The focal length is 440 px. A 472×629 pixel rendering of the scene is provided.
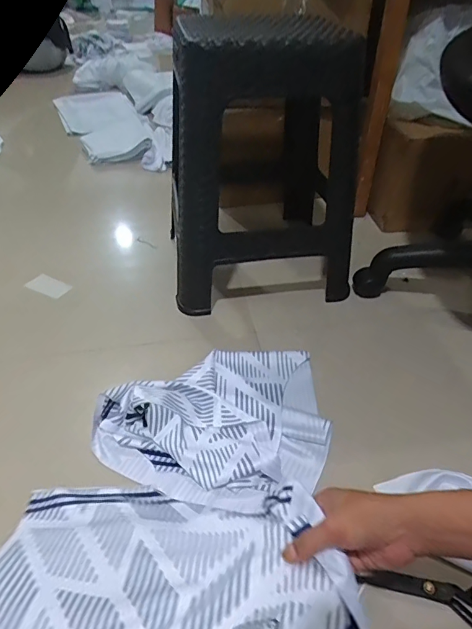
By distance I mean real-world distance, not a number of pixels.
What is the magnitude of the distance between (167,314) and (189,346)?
3.10 inches

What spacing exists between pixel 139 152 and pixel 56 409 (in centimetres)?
93.1

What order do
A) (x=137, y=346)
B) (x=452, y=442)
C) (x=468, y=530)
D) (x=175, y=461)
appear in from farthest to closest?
(x=137, y=346) > (x=452, y=442) > (x=175, y=461) > (x=468, y=530)

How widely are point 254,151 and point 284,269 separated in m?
0.304

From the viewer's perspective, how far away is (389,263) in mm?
897

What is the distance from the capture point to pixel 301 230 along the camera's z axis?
883 mm

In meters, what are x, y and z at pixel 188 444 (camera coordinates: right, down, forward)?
(-0.068, 0.188, 0.641)

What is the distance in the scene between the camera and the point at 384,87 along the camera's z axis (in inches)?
37.61

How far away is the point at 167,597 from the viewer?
0.474 m

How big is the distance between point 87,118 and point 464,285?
1.428 metres

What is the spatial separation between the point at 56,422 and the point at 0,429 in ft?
0.280

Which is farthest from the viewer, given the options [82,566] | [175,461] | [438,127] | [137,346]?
[438,127]

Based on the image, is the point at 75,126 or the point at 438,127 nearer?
the point at 438,127

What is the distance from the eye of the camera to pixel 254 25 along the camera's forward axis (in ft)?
2.868

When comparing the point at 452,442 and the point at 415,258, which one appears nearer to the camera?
the point at 452,442

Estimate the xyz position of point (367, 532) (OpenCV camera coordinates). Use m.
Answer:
(0.129, 0.215, 0.439)

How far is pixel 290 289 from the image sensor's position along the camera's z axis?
3.126ft

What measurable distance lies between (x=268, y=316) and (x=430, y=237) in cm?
47.5

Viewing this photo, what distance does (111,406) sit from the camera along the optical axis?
692 mm

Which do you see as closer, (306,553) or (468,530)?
(468,530)

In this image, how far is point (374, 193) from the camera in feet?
3.630

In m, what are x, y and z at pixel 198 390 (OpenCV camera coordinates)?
(-0.061, 0.122, 0.719)

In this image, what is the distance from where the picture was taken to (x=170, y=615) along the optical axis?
459mm
